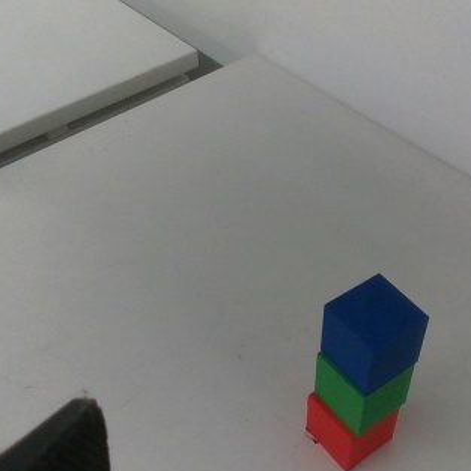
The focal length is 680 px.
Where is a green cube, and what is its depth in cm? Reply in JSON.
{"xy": [358, 408], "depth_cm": 46.8}
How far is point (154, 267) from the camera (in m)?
0.669
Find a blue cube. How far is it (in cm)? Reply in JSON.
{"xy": [375, 324], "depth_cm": 43.2}
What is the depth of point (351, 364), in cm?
44.8
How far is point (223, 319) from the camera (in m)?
0.627
